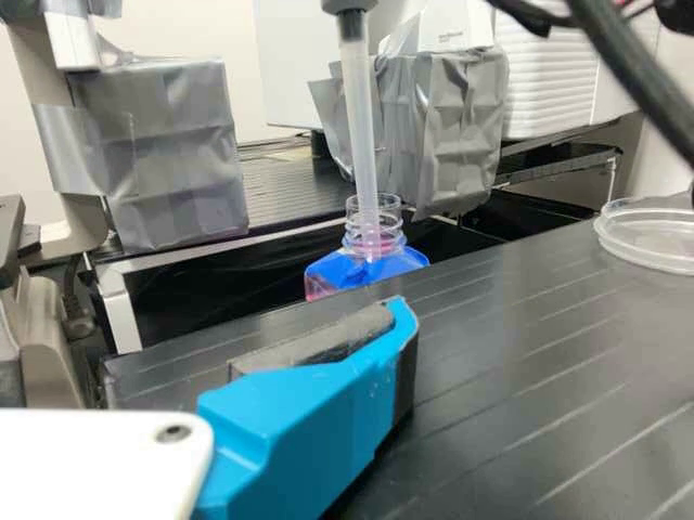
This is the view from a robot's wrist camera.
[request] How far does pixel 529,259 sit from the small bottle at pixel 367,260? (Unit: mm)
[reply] 94 millimeters
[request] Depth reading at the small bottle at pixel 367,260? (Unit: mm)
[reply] 283 millimeters
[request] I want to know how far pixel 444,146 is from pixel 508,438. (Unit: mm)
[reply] 276 millimeters
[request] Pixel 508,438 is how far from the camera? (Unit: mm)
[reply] 145 millimeters
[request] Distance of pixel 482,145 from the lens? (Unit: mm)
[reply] 402 millimeters
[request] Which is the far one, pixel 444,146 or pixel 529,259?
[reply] pixel 444,146
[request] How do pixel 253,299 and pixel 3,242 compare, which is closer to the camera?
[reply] pixel 3,242
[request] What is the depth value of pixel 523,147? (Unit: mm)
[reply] 470 millimeters
